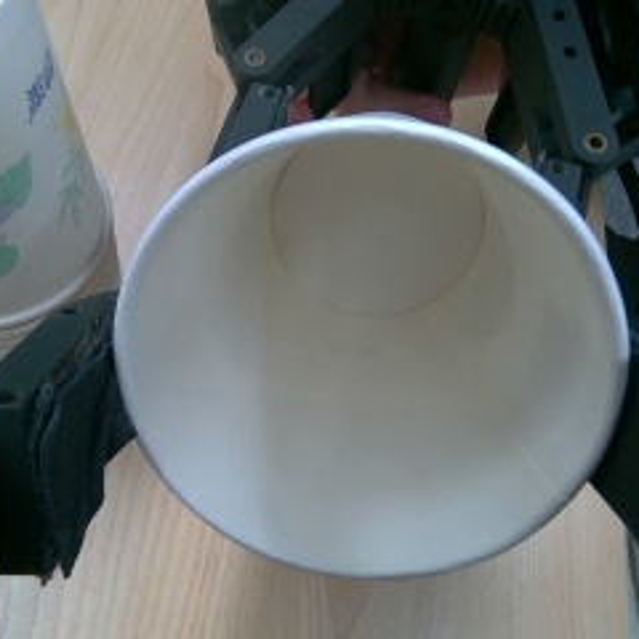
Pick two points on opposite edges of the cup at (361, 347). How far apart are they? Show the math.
Physical span ~ 7.0 cm
Opposite edges: (115, 347), (627, 347)
Span in the image = 627 - 115 = 512 px
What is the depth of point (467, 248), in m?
0.144
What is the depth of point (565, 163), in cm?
12.2
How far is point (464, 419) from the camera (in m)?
0.106
